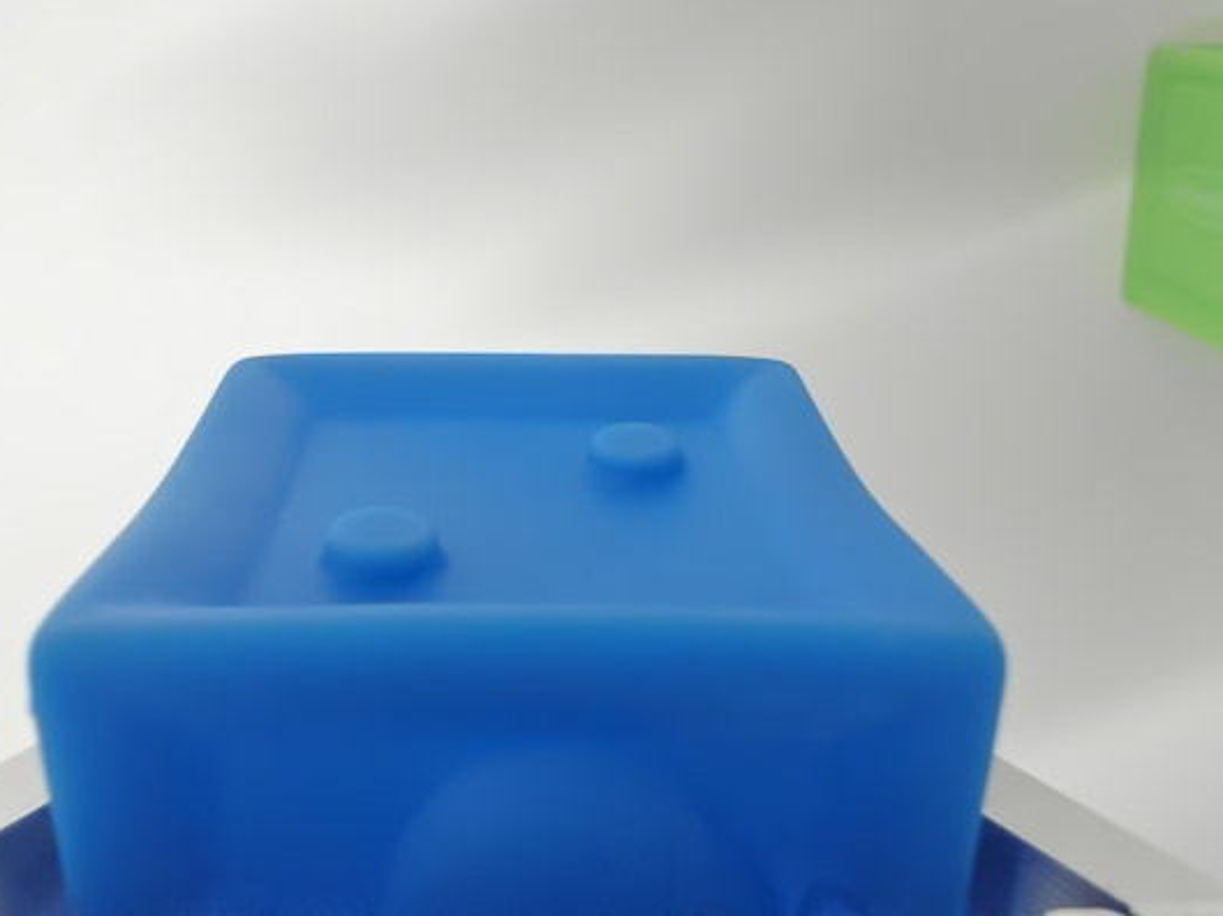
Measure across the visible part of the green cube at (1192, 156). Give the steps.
True span ≈ 5.6 cm
Edges: (1192, 45), (1192, 334)
Apparent span = 334 - 45 = 289 px
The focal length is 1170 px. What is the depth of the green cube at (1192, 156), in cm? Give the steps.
Distance = focal length × true span / apparent span = 1170 × 5.6 / 289 = 22.7 cm
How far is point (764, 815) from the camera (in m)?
0.077
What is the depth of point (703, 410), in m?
0.109
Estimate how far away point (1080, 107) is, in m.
0.246
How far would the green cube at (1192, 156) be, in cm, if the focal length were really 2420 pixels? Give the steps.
Distance = focal length × true span / apparent span = 2420 × 5.6 / 289 = 46.9 cm
